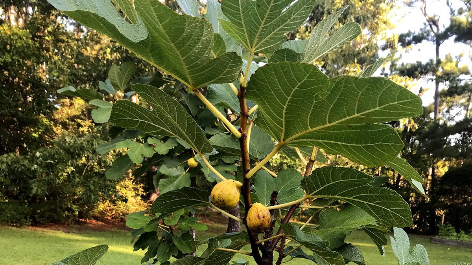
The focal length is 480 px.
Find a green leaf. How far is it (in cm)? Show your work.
Location: (331, 110)
Edges: (246, 93), (417, 114)
Apparent span = √((417 - 246)² + (114 - 93)²) = 172 px
Physical span ≈ 23.3 cm
Depth = focal length × physical span / apparent span = 480 × 23.3 / 172 = 65.0 cm
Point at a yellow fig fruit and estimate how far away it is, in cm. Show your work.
Location: (225, 194)
Edges: (220, 208), (231, 180)
Apparent span = √((231 - 220)² + (208 - 180)²) = 30 px
Physical span ≈ 4.6 cm
Depth = focal length × physical span / apparent span = 480 × 4.6 / 30 = 73.6 cm
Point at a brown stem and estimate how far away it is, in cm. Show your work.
Location: (244, 173)
Edges: (240, 85), (257, 263)
Apparent span = √((257 - 240)² + (263 - 85)²) = 179 px
Physical span ≈ 28.0 cm
Depth = focal length × physical span / apparent span = 480 × 28.0 / 179 = 75.1 cm
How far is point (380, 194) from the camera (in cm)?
73.9
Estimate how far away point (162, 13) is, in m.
0.599
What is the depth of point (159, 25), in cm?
61.3
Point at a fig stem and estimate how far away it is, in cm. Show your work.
Location: (217, 113)
Edges: (192, 88), (240, 137)
Apparent span = √((240 - 192)² + (137 - 88)²) = 69 px
Physical span ≈ 10.5 cm
Depth = focal length × physical span / apparent span = 480 × 10.5 / 69 = 73.0 cm
